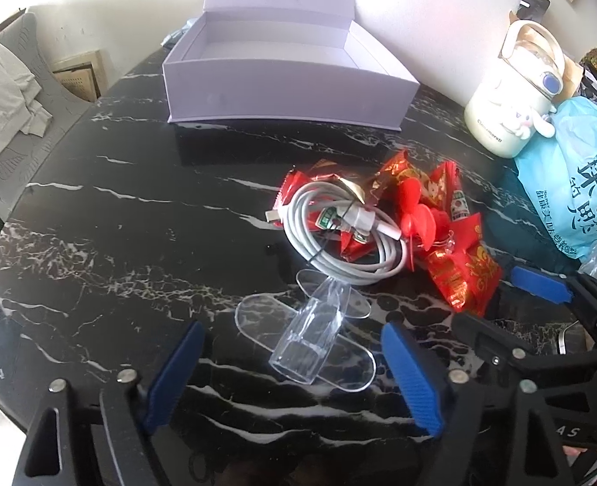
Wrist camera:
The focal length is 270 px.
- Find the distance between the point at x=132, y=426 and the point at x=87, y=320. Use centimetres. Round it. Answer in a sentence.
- The point at x=132, y=426 and the point at x=87, y=320 are 11 centimetres apart.
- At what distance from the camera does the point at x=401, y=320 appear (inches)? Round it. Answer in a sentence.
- Along the camera's viewing axis, the point at x=401, y=320 is 6 inches out.
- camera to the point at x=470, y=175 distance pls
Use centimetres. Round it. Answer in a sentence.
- The point at x=470, y=175 is at a depth of 23 centimetres.
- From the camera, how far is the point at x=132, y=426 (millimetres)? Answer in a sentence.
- The depth of the point at x=132, y=426 is 45 millimetres.
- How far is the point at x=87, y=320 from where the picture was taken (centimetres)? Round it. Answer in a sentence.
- The point at x=87, y=320 appears at a camera distance of 12 centimetres.
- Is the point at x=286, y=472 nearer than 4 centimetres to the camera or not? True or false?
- false
